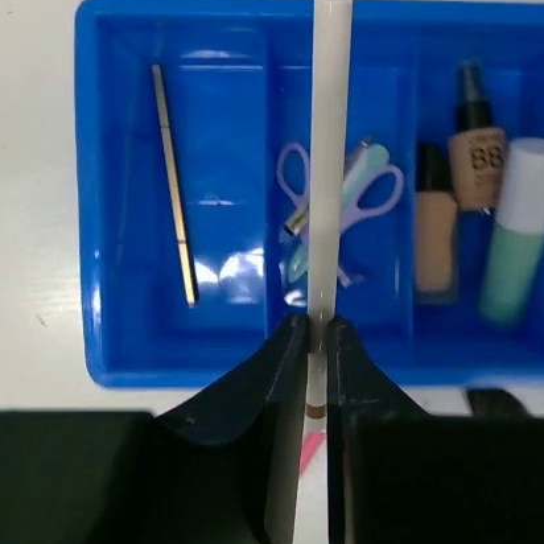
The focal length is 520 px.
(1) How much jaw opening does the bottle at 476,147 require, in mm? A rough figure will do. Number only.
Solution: 30
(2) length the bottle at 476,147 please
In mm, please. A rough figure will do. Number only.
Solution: 88
